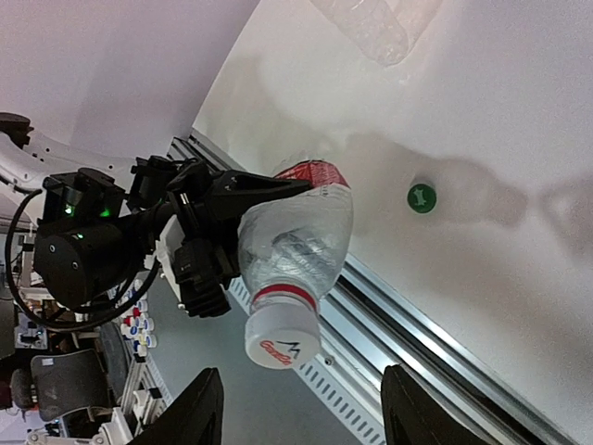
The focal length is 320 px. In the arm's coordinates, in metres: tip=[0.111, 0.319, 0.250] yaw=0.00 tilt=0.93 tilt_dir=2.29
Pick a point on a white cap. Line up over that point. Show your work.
White cap: at (283, 336)
Spot straight below the gripper: (464, 312)
Error right in the image ≈ -0.016 m
Error up in the image ≈ 0.014 m, ignoring height (the point only appears below the landing spot because of the viewpoint)
Image right, in the arm's axes = (cos(yaw), sin(yaw)) = (cos(0.00), sin(0.00)) = (1.000, 0.000)
Image up, in the arm's axes = (-sin(yaw), cos(yaw)) = (0.000, 1.000)
Move = error right * image right + error up * image up = -0.016 * (1.000, 0.000) + 0.014 * (0.000, 1.000) = (-0.016, 0.014) m
Target = tip + move = (0.111, 0.319) + (-0.016, 0.014) = (0.095, 0.333) m
Length of the move = sqrt((-0.016)^2 + 0.014^2) = 0.021 m
Lined up before moving (within 0.02 m)? 0.021 >= 0.02, so no
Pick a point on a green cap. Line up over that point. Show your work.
Green cap: at (421, 195)
Spot straight below the gripper: (464, 312)
Error right in the image ≈ -0.032 m
Error up in the image ≈ 0.119 m
Image right, in the arm's axes = (cos(yaw), sin(yaw)) = (cos(0.00), sin(0.00)) = (1.000, 0.000)
Image up, in the arm's axes = (-sin(yaw), cos(yaw)) = (0.000, 1.000)
Move = error right * image right + error up * image up = -0.032 * (1.000, 0.000) + 0.119 * (0.000, 1.000) = (-0.032, 0.119) m
Target = tip + move = (0.111, 0.319) + (-0.032, 0.119) = (0.079, 0.438) m
Length of the move = sqrt((-0.032)^2 + 0.119^2) = 0.123 m
Lined up before moving (within 0.02 m)? 0.123 >= 0.02, so no
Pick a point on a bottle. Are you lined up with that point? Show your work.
Bottle: at (293, 238)
Spot straight below the gripper: (464, 312)
Error right in the image ≈ -0.049 m
Error up in the image ≈ 0.059 m
Image right, in the arm's axes = (cos(yaw), sin(yaw)) = (cos(0.00), sin(0.00)) = (1.000, 0.000)
Image up, in the arm's axes = (-sin(yaw), cos(yaw)) = (0.000, 1.000)
Move = error right * image right + error up * image up = -0.049 * (1.000, 0.000) + 0.059 * (0.000, 1.000) = (-0.049, 0.059) m
Target = tip + move = (0.111, 0.319) + (-0.049, 0.059) = (0.062, 0.378) m
Length of the move = sqrt((-0.049)^2 + 0.059^2) = 0.077 m
Lined up (within 0.02 m)? 0.077 >= 0.02, so no
